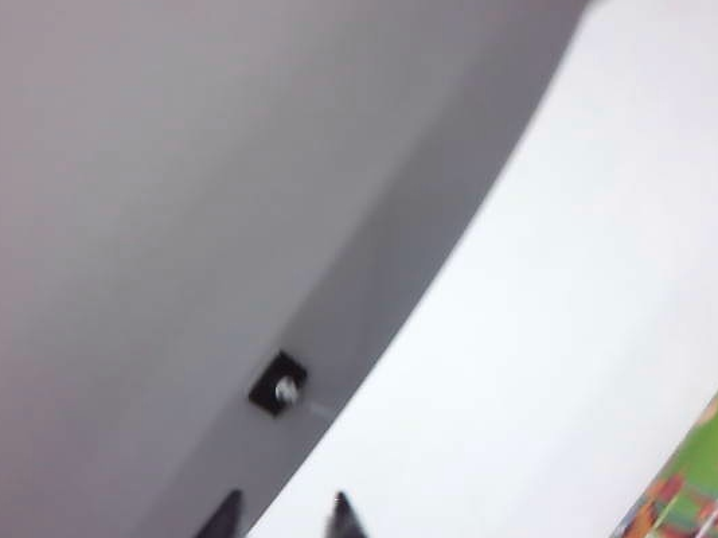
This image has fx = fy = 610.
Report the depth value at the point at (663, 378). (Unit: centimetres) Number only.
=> 38.9
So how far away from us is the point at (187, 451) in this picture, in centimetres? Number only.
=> 80.0
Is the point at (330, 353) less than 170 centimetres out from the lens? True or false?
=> True
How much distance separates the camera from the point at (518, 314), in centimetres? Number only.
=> 46.1
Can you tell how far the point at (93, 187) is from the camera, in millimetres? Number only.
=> 584
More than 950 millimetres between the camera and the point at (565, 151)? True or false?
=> False
